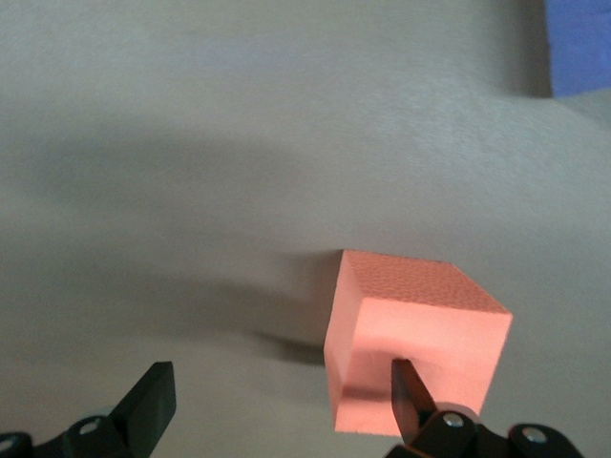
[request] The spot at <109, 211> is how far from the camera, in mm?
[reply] 185 millimeters.
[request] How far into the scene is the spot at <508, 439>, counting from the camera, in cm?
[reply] 9.9 centimeters.
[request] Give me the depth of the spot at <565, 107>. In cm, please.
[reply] 17.9 centimeters.
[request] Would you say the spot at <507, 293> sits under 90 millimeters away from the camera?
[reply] No.
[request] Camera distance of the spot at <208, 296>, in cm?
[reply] 19.8 centimeters.
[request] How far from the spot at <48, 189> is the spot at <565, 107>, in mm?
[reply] 258 millimeters.
